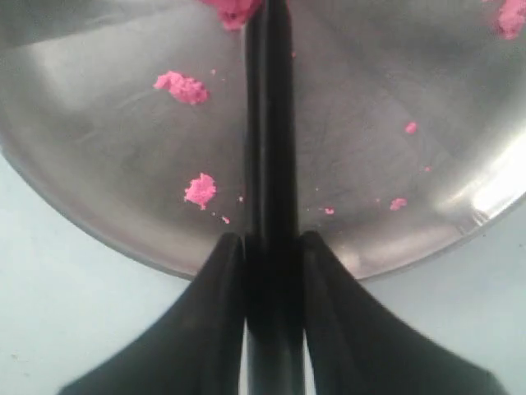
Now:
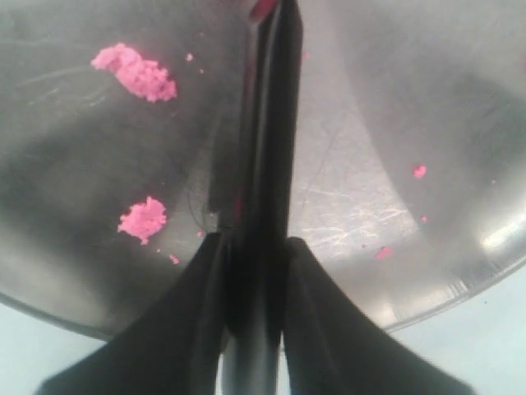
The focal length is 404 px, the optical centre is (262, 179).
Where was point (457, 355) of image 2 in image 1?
[477, 320]
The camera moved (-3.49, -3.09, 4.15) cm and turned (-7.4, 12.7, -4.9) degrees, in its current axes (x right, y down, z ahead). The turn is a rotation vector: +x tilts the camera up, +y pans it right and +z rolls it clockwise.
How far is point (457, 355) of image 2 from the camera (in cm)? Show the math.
In image 1: (477, 320)
Lens distortion: small
Without the rotation = (477, 320) rotated by (7.4, -12.7, 4.9) degrees = (358, 267)
Shift in x = 358 - 457 = -99 px
Pixels from centre = 358 - 262 = 96 px
Depth = (focal length * move right - pixels from centre * move ahead) / shift = (404 * (-3.49) - 96 * 4.15) / (-99) = (-1409.96 - 398.4) / (-99) = -1808.36 / (-99) = 18.3 cm
